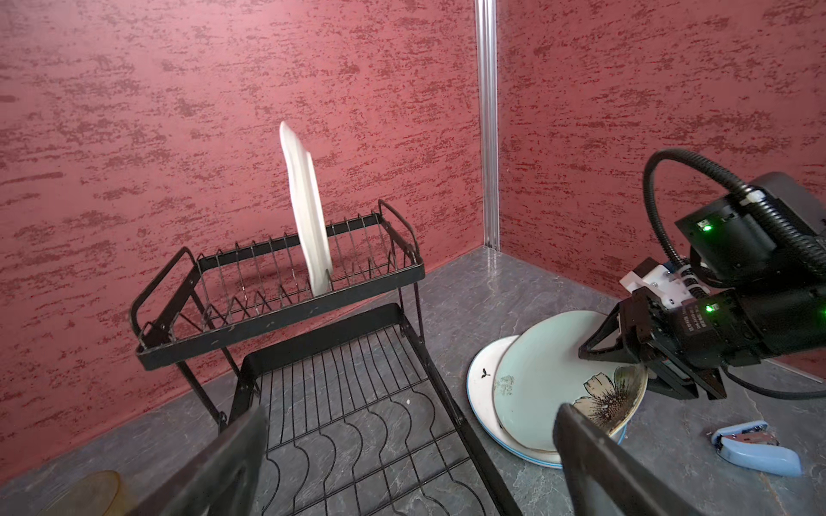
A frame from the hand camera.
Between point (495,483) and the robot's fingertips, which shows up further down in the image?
Point (495,483) is further down in the image.
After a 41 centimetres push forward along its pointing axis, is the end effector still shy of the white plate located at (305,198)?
No
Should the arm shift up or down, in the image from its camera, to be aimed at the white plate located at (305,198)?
In the picture, up.
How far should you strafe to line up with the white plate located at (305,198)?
Estimate: 9.1 centimetres left.
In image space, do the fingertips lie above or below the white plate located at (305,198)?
In the photo, the fingertips are below the white plate located at (305,198).
